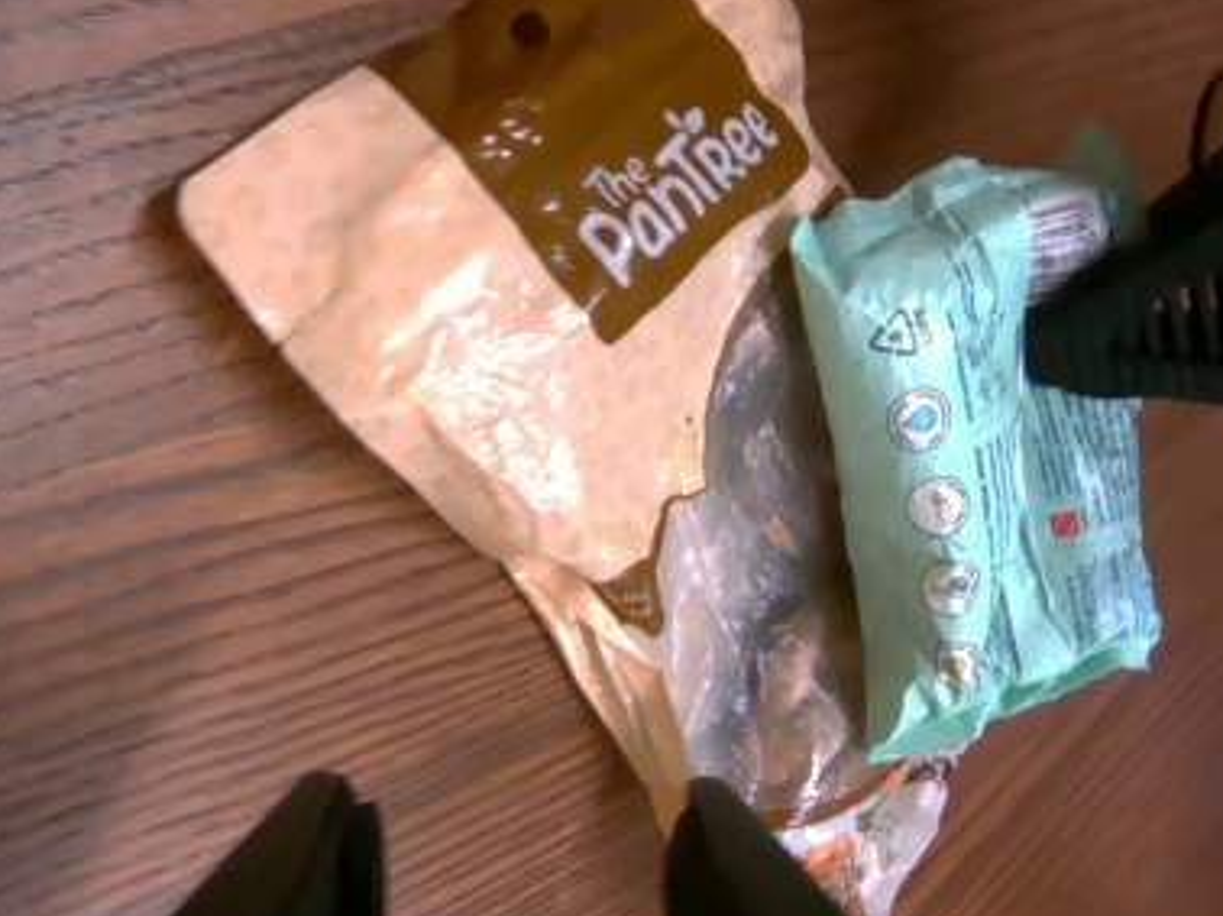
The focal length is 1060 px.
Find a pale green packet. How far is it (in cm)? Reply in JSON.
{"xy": [985, 458], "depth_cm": 21.7}
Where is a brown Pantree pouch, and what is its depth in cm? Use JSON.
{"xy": [493, 228], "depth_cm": 18.0}
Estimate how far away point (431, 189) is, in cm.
17.5
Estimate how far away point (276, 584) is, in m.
0.186
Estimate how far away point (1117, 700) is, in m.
0.378
